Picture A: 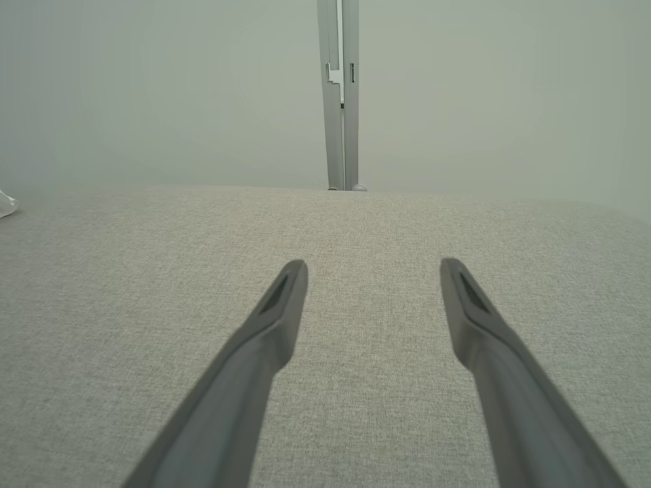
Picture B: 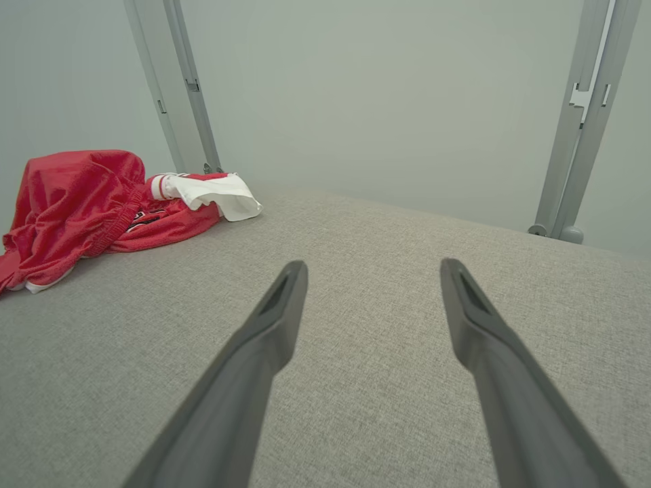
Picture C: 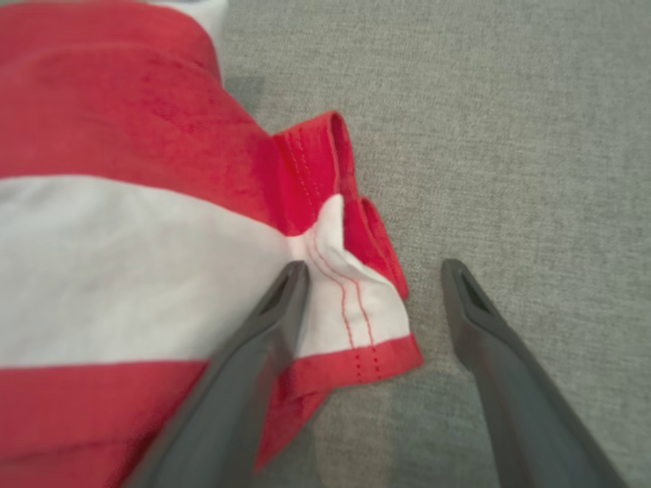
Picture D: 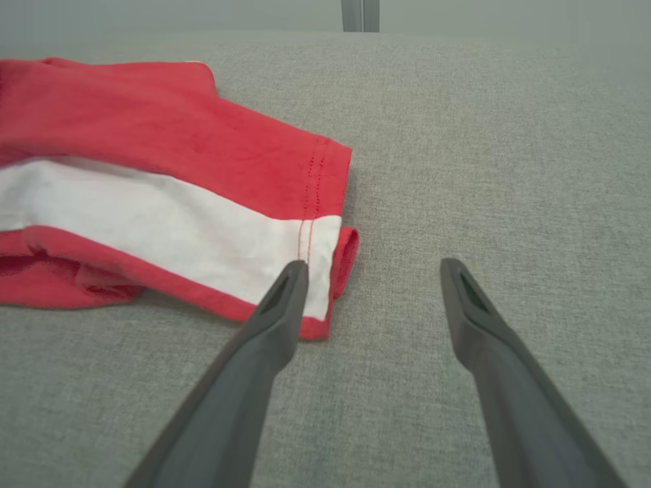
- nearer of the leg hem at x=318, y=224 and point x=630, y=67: The leg hem at x=318, y=224
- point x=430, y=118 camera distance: 211 mm
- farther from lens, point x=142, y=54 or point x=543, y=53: Point x=142, y=54
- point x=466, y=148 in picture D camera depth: 190 mm
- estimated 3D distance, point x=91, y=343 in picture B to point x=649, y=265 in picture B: 494 mm
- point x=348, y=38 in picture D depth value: 313 mm
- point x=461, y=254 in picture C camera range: 95 mm
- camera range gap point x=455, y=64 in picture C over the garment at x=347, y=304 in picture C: 24 mm
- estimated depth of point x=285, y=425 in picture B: 199 mm
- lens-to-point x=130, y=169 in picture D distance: 142 mm
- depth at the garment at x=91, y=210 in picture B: 390 mm
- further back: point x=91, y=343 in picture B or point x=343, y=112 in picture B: Point x=343, y=112 in picture B
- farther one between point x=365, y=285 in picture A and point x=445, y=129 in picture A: Point x=445, y=129 in picture A
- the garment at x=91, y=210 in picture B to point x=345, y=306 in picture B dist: 311 mm
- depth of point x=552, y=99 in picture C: 107 mm
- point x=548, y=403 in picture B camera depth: 59 mm
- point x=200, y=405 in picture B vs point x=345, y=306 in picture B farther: Point x=345, y=306 in picture B
